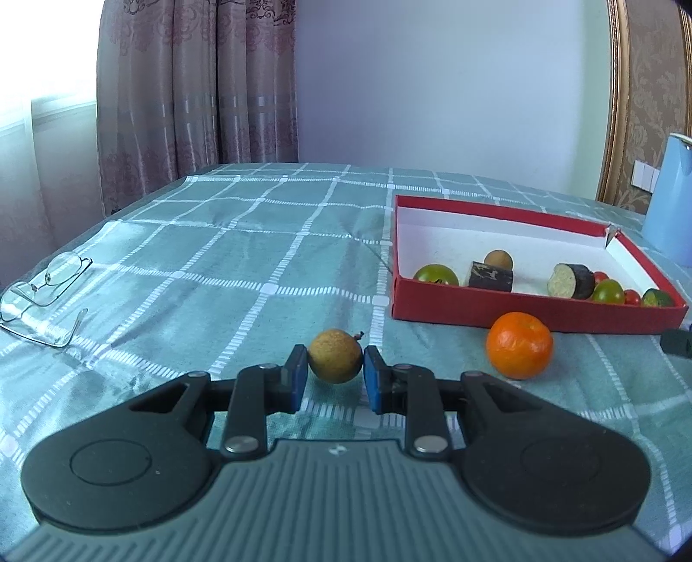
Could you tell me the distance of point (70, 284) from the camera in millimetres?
241

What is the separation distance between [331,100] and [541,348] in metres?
1.23

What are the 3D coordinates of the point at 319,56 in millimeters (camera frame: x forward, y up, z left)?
(1062, 861, 70)

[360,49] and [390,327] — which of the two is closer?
[390,327]

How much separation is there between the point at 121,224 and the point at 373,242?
13.44 inches

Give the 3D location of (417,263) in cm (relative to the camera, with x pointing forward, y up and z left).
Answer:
(28.7, 1.0, -7.3)

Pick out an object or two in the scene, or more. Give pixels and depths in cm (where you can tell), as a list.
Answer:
- blue jug (671,203)
- orange (519,345): 15.9 cm
- checked tablecloth (216,260): 28.9 cm
- small round brown fruit (335,355): 14.2 cm
- green chunk (656,298)
- green fruit (436,275): 21.5 cm

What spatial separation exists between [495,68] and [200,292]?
1142mm

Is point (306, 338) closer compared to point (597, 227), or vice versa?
point (306, 338)

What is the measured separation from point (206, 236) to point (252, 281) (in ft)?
0.37

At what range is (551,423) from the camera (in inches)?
2.22

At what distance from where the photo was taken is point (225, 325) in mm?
210

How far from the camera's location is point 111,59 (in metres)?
0.49

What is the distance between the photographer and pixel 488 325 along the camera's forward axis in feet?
0.67

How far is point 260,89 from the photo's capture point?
1.04 metres

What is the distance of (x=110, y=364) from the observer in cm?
16.5

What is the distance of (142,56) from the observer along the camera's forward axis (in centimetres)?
60.1
